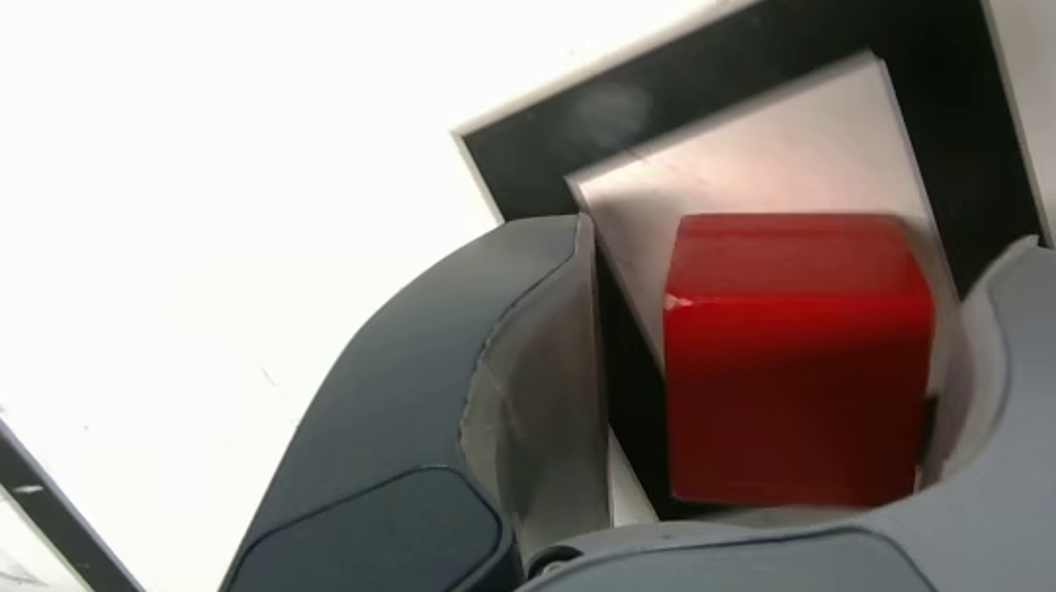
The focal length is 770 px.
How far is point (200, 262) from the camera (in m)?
0.181
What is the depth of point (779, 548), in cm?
6.1
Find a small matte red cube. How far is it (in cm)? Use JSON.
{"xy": [796, 313], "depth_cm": 11.5}
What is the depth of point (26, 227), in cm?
18.6
